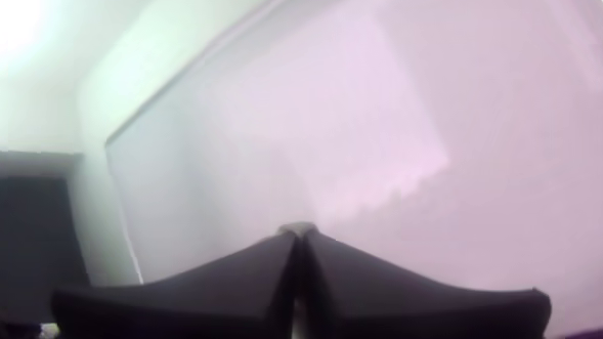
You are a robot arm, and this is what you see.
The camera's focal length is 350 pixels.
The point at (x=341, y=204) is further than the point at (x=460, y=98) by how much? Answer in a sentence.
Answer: In this image, the point at (x=341, y=204) is behind the point at (x=460, y=98) by roughly 15.2 cm.
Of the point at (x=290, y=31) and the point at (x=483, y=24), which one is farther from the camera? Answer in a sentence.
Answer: Measured from the camera, the farther of the point at (x=483, y=24) and the point at (x=290, y=31) is the point at (x=290, y=31).
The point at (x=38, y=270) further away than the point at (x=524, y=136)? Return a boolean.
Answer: true
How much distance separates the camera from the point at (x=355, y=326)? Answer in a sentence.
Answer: From the viewpoint of this photo, the point at (x=355, y=326) is 3.8 cm away.
